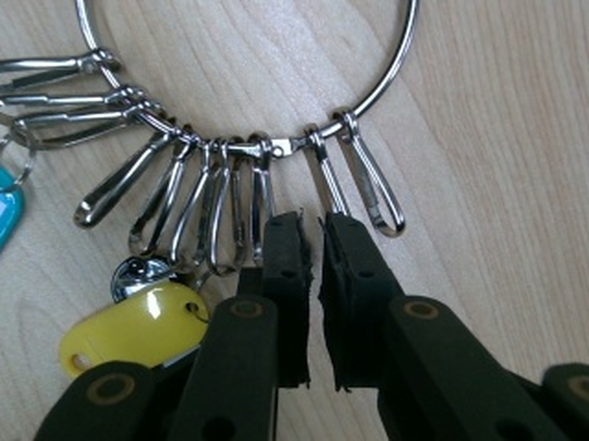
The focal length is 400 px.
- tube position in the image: No tube in view
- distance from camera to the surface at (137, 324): 11.0 cm
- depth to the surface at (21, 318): 11.2 cm
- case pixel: Not visible
